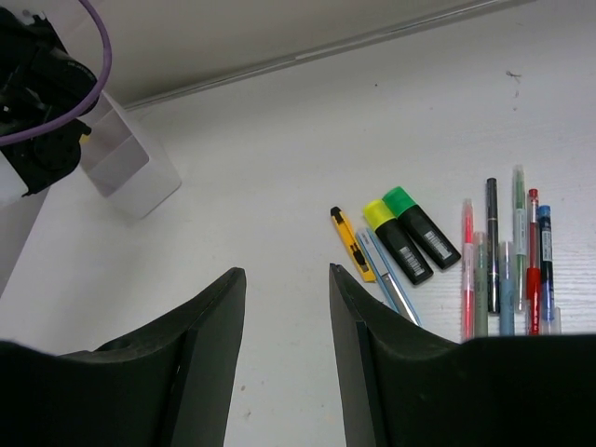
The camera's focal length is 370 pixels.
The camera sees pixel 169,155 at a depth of 633mm.
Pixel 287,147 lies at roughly 529mm from the camera.
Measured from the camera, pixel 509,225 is 362mm away.
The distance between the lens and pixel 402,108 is 477mm.
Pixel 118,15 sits 613mm from the camera.
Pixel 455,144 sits 424mm from the camera.
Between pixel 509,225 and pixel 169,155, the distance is 526mm.
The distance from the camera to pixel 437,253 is 367mm.
